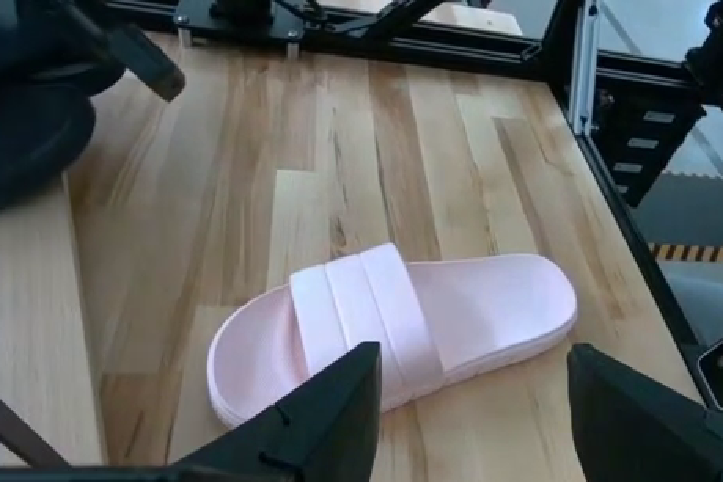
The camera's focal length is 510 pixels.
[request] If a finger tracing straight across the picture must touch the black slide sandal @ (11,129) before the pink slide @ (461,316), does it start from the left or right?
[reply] Left
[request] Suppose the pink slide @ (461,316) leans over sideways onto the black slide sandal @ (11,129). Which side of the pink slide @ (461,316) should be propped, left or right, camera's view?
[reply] Left
